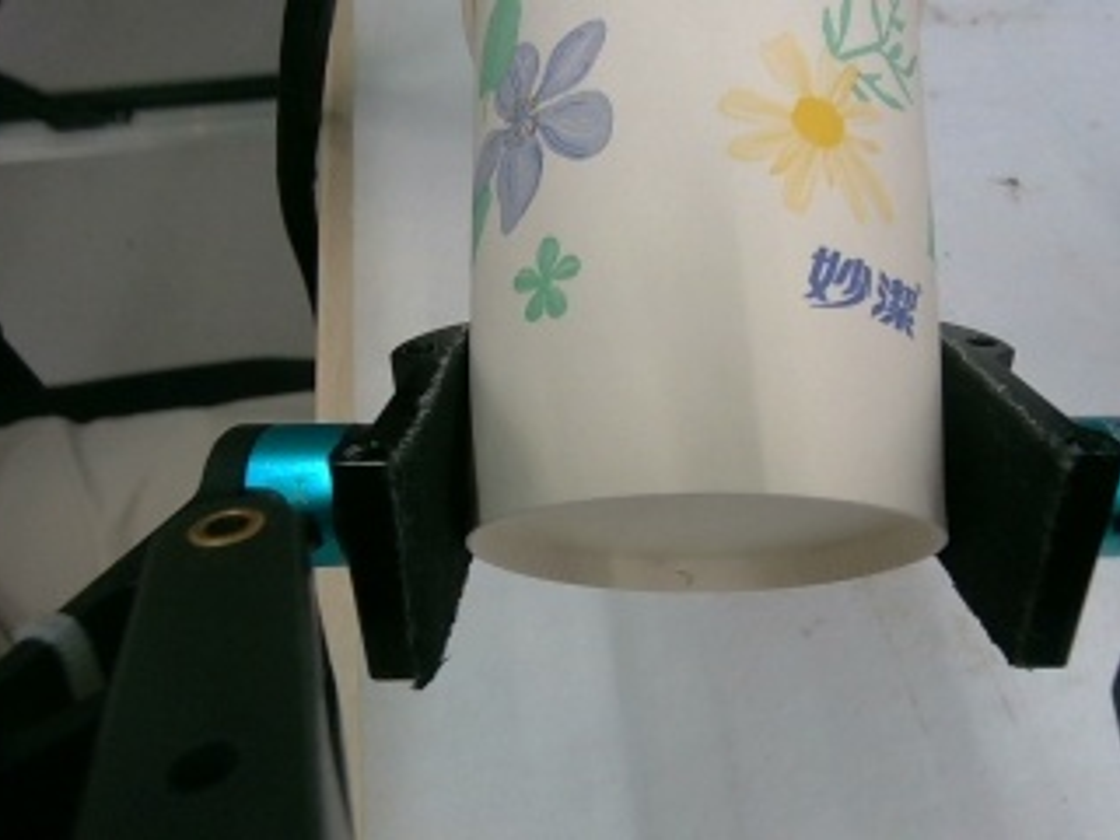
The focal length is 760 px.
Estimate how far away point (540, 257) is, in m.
0.085
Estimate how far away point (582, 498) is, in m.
0.077
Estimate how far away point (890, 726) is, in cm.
19.5
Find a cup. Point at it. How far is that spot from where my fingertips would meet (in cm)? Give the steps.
Where the fingertips would meet: pixel (692, 463), depth ≈ 11.2 cm
Cup: pixel (701, 369), depth ≈ 7.6 cm
Ahead = object depth − fingertip depth = 7.6 − 11.2 = -3.6 cm
Right of the fingertips ≈ -0.2 cm
Down from the fingertips ≈ -1.2 cm
Distance = √(ahead² + right² + down²) = √((-3.6)² + (-0.2)² + (-1.2)²) = 3.8 cm
